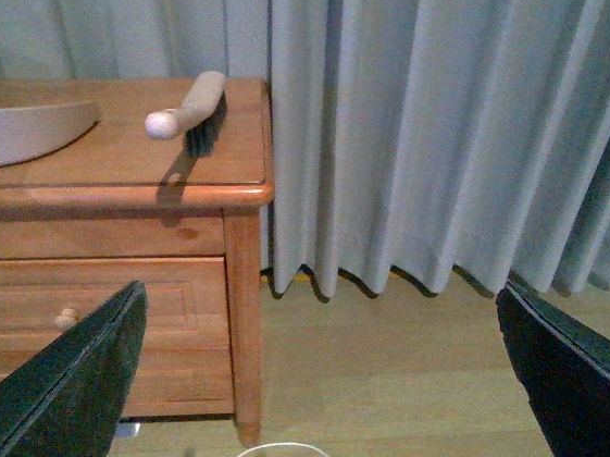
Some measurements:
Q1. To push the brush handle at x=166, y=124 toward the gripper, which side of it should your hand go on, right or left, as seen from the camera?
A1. left

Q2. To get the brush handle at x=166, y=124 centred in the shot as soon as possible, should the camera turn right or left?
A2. left

